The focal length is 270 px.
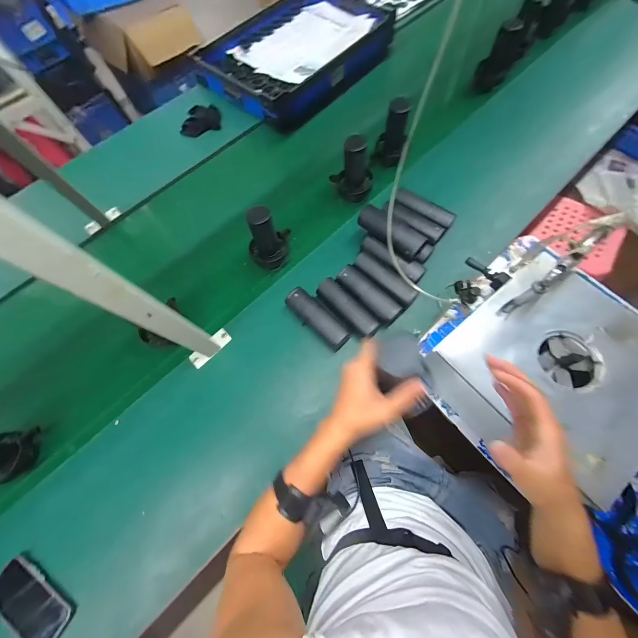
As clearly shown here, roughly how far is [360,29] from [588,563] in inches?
60.07

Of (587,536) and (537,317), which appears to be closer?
(587,536)

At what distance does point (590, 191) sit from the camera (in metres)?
1.18

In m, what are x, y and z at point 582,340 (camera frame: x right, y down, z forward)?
(0.444, 0.037, 0.460)

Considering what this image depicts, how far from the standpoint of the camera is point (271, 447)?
66.5cm

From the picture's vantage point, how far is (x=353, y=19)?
104.4 cm

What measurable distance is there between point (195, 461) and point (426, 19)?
5.479ft

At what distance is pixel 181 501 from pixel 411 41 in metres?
1.62

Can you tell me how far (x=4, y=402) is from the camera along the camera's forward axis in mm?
631

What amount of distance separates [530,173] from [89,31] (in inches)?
104.73

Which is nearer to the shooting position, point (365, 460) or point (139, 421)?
point (365, 460)

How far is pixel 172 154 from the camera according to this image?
2.962 feet

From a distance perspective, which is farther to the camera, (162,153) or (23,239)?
(162,153)

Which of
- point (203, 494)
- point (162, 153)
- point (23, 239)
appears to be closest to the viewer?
point (23, 239)

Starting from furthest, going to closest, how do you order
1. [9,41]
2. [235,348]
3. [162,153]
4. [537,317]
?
[9,41], [162,153], [235,348], [537,317]

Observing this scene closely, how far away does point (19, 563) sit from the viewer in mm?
518

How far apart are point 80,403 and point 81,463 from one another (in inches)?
7.40

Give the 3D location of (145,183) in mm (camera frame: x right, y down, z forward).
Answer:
(-552, -431, 869)

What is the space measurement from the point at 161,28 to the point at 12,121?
108.5 cm

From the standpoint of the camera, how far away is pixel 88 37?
5.725ft

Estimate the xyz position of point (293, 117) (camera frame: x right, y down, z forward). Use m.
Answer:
(-0.079, -0.634, 0.858)

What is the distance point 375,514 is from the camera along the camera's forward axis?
0.43 metres

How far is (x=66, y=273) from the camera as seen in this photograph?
0.29 metres
